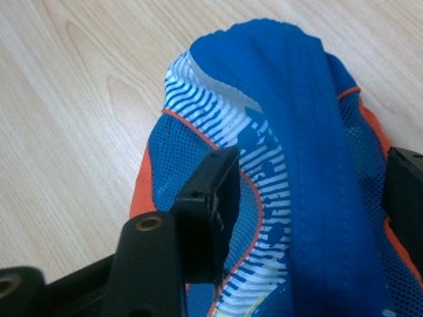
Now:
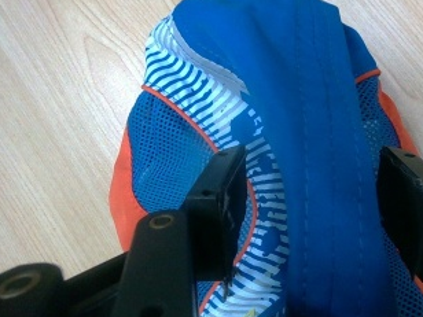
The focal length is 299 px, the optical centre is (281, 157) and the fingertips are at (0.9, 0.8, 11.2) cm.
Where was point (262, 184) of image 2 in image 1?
[266, 187]
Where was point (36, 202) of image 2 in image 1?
[60, 223]
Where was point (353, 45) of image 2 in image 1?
[335, 69]
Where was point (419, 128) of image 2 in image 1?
[400, 137]
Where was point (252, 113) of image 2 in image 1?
[255, 126]
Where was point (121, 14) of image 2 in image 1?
[139, 57]
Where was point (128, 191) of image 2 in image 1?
[148, 201]
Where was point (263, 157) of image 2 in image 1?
[265, 163]
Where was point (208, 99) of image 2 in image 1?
[217, 117]
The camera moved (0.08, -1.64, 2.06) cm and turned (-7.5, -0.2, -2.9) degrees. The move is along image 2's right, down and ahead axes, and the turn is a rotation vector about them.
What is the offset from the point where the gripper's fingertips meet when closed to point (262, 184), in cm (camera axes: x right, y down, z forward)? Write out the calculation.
In image 1: (266, 187)
Lens distortion: small
Without the rotation = (266, 187) rotated by (7.5, 0.2, 2.9) degrees = (267, 147)
Shift in y = 147 − 184 = -37 px
Pixels from centre = 147 − 157 = -10 px
Depth = (focal length × move down − pixels from centre × move ahead) ÷ shift = (299 × (-1.64) − (-10) × 2.06) ÷ (-37) = (-490.36 − (-20.6)) ÷ (-37) = -469.76 ÷ (-37) = 12.7 cm
Right of the camera = (x − centre x) × depth ÷ focal length = (262 − 281) × 12.7 ÷ 299 = -0.8 cm
Down from the camera = (y − centre y) × depth ÷ focal length = (184 − 157) × 12.7 ÷ 299 = 1.1 cm
From the fingertips = (right, down, depth) − fingertips = (-0.8, 1.1, 12.7) − (0.9, 0.8, 11.2) = (-1.7, 0.3, 1.5) cm
Is that point where the fingertips would close? maybe
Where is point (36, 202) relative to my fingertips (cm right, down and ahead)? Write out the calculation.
In image 1: (60, 223)
Lens distortion: small
Without the rotation = (60, 223) rotated by (7.5, 0.2, 2.9) degrees = (63, 172)
Shift in y = 172 − 202 = -30 px
Pixels from centre = 172 − 157 = 15 px
Depth = (focal length × move down − pixels from centre × move ahead) ÷ shift = (299 × (-1.64) − 15 × 2.06) ÷ (-30) = (-490.36 − 30.9) ÷ (-30) = -521.26 ÷ (-30) = 17.4 cm
Right of the camera ≈ -14.4 cm
Down from the camera ≈ 2.7 cm
From the fingertips = (right, down, depth) − fingertips = (-14.4, 2.7, 17.4) − (0.9, 0.8, 11.2) = (-15.3, 1.9, 6.2) cm
Is that point where the fingertips would close? no
